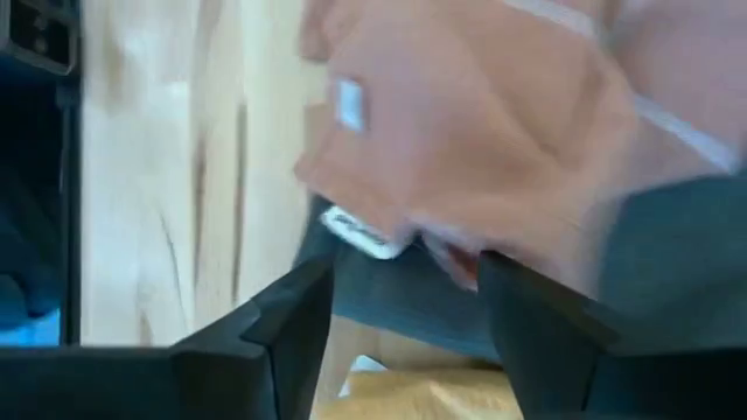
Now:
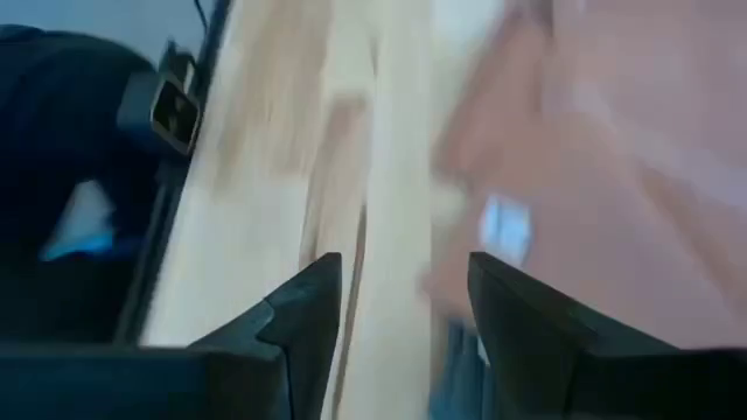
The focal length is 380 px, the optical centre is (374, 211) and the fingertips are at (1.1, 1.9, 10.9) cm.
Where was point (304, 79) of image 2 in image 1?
out of view
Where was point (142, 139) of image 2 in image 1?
[12, 66]
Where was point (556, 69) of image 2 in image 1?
out of view
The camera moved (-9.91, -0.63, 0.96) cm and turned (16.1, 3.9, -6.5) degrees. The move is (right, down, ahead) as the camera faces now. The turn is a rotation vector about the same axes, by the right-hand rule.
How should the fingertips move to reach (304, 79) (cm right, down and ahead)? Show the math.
In image 1: out of view, so can't triangulate
Estimated depth ~ 30.0 cm
Right of the camera = (x - centre x) * depth / focal length = (304 - 374) * 30.0 / 380 = -5.5 cm
Down from the camera = (y - centre y) * depth / focal length = (79 - 211) * 30.0 / 380 = -10.4 cm
Offset = (right, down, depth) - fingertips = (-5.5, -10.4, 30.0) - (1.1, 1.9, 10.9) = (-6.6, -12.3, 19.1) cm
If I closed now, would that point be between the fingertips? no
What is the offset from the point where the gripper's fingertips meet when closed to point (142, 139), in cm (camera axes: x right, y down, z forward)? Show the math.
In image 1: (12, 66)
Lens distortion: small
With the camera's turn undone = (12, 66) rotated by (-16.1, -3.9, 6.5) degrees = (5, 134)
Shift in x = 5 - 142 = -137 px
Pixels from centre = 5 - 374 = -369 px
Depth = (focal length * move right - pixels from centre * move ahead) / shift = (380 * (-9.91) - (-369) * 0.96) / (-137) = (-3765.8 - (-354.24)) / (-137) = -3411.56 / (-137) = 24.9 cm
Right of the camera ~ -15.3 cm
Down from the camera ~ -4.8 cm
Offset = (right, down, depth) - fingertips = (-15.3, -4.8, 24.9) - (1.1, 1.9, 10.9) = (-16.4, -6.7, 14.0) cm
If I closed now, would that point be between the fingertips? no
